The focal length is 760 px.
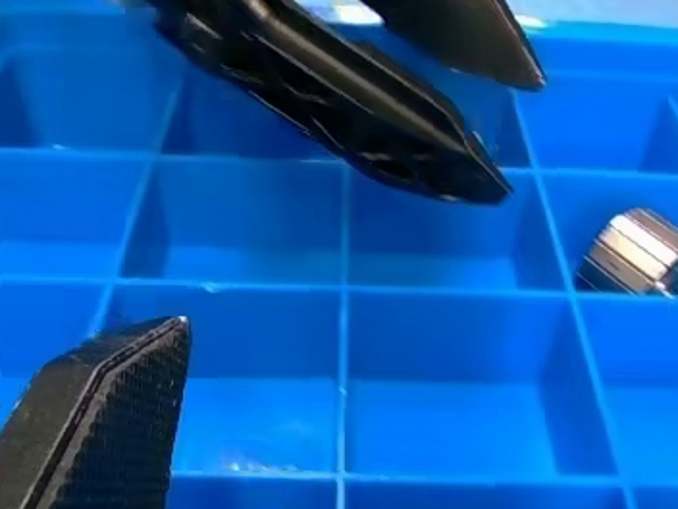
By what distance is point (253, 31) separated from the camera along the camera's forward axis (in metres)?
0.168

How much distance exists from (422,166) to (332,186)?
37mm

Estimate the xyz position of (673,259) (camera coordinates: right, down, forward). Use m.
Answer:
(0.085, 0.001, 0.190)

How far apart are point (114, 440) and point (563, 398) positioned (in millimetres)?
125

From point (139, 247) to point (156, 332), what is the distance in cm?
10.9

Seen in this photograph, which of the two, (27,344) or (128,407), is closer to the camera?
(128,407)

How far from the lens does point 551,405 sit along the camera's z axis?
181 mm

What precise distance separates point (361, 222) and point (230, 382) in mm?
62

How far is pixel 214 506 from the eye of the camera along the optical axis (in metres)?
0.145

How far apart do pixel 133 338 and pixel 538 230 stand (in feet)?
0.458

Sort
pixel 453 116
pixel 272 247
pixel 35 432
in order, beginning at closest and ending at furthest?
pixel 35 432, pixel 453 116, pixel 272 247

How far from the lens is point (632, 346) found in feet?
0.611

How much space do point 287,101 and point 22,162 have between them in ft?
0.255

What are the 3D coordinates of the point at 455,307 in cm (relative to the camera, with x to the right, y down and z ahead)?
(2.8, 1.3, 17.8)

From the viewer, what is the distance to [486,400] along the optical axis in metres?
0.191

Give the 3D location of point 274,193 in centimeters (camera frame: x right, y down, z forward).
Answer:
(-1.8, -1.7, 21.4)

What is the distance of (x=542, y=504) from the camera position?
0.470 ft

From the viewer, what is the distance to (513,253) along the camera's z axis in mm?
223

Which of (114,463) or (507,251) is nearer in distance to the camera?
(114,463)

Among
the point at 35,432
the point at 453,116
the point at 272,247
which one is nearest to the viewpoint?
the point at 35,432

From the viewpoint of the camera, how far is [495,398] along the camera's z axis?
19.1 centimetres

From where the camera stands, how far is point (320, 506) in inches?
5.67
